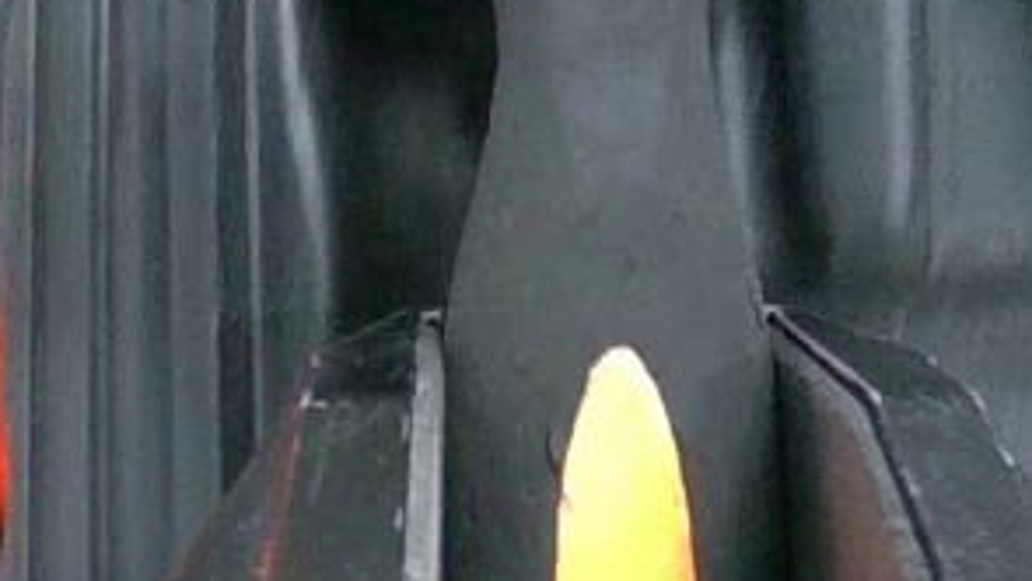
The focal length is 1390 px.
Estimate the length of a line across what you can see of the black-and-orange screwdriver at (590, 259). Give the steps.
True size ≈ 1.8 cm
Edges: (460, 259), (750, 259)
Size in the image = 750 − 460 = 290 px
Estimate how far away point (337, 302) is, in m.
0.106
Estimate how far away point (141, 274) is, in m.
0.106
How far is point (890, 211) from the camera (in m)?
0.099
